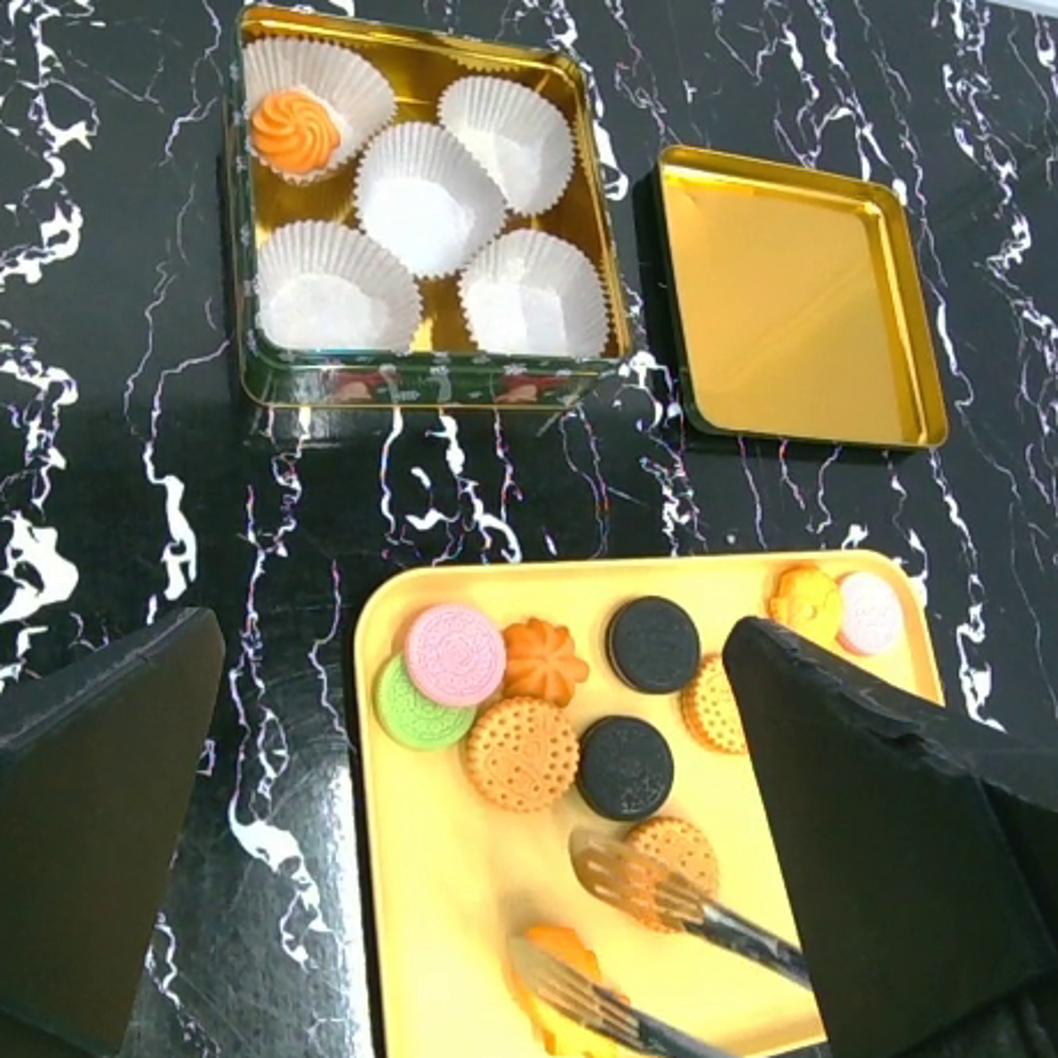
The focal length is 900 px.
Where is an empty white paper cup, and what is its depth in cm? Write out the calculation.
Location: (428, 194)
Edge pixels: (369, 146), (476, 247)
Size in the image = √((476 - 369)² + (247 - 146)²) = 147 px
Actual size ≈ 6.7 cm
Depth = focal length · actual size / size in the image = 900 · 6.7 / 147 = 41.0 cm
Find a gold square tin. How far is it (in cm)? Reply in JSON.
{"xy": [424, 382], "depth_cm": 39.8}
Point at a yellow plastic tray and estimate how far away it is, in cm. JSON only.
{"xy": [438, 879], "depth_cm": 36.6}
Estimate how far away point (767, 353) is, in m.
0.507
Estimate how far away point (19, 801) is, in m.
0.084
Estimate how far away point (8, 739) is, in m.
0.086
